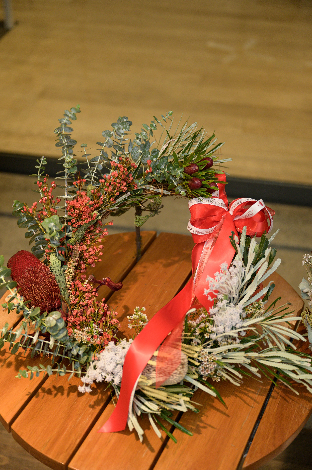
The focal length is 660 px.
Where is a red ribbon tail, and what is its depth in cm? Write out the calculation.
Pixel: (145, 353)
Endpoints: (103, 432), (192, 277)
Apparent size = √((192 − 103)² + (432 − 277)²) = 179 px
True size ≈ 23.4 cm
Depth = focal length × true size ÷ apparent size = 660 × 23.4 ÷ 179 = 86.3 cm
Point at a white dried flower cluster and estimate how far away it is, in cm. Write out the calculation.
Pixel: (107, 365)
Endpoints: (82, 392), (131, 339)
Apparent size = √((131 − 82)² + (392 − 339)²) = 72 px
True size ≈ 9.5 cm
Depth = focal length × true size ÷ apparent size = 660 × 9.5 ÷ 72 = 87.1 cm
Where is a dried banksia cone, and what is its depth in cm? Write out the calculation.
Pixel: (34, 281)
Endpoints: (15, 253), (56, 310)
Apparent size = √((56 − 15)² + (310 − 253)²) = 70 px
True size ≈ 9.7 cm
Depth = focal length × true size ÷ apparent size = 660 × 9.7 ÷ 70 = 91.5 cm
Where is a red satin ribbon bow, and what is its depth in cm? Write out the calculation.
Pixel: (203, 265)
Endpoints: (106, 431), (241, 198)
Apparent size = √((241 − 106)² + (431 − 198)²) = 269 px
True size ≈ 39.2 cm
Depth = focal length × true size ÷ apparent size = 660 × 39.2 ÷ 269 = 96.2 cm
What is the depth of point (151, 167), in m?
1.011
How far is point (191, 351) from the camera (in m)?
0.871
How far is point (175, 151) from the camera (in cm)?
103.4
